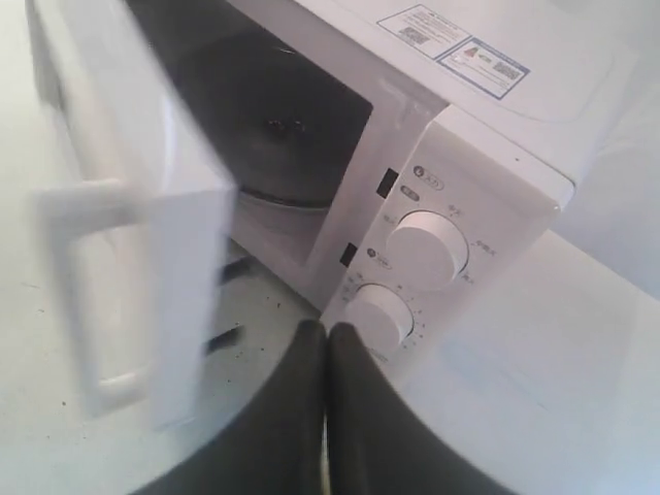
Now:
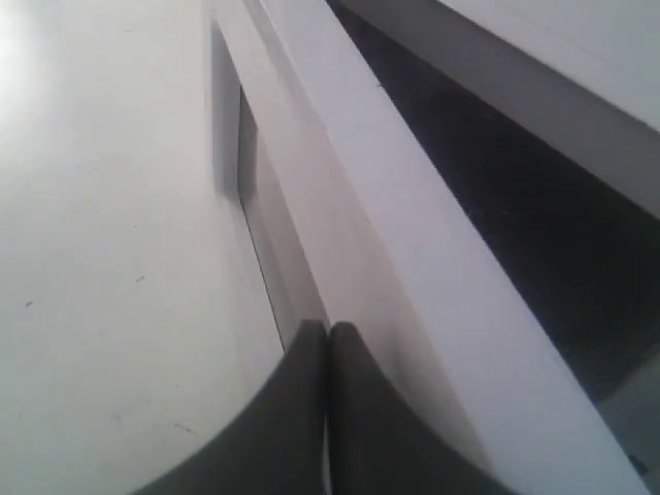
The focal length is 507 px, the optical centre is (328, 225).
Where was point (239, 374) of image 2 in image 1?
[78, 254]
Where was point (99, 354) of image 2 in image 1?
out of view
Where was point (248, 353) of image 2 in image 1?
[85, 239]
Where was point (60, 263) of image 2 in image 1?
out of view
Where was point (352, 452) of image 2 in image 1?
on the gripper
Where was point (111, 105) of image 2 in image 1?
out of view
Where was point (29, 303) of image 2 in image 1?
out of view
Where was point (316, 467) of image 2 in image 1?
on the gripper
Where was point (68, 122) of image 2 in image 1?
out of view
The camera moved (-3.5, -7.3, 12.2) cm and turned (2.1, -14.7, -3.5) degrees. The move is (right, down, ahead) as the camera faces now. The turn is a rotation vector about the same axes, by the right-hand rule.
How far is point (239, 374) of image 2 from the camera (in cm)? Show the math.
Match in image 1: (78, 254)
Lens distortion: small
Without the rotation = (78, 254) rotated by (-2.1, 14.7, 3.5) degrees = (222, 259)
Parallax in y = 259 - 374 = -115 px
Pixels from centre = 259 - 225 = 34 px
Depth = (focal length × move down - pixels from centre × move ahead) / parallax = (507 × (-7.3) - 34 × 12.2) / (-115) = (-3701.1 - 414.8) / (-115) = -4115.9 / (-115) = 35.8 cm
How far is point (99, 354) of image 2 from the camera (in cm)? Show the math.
Match in image 1: out of view, so can't triangulate
Depth ≈ 35.3 cm
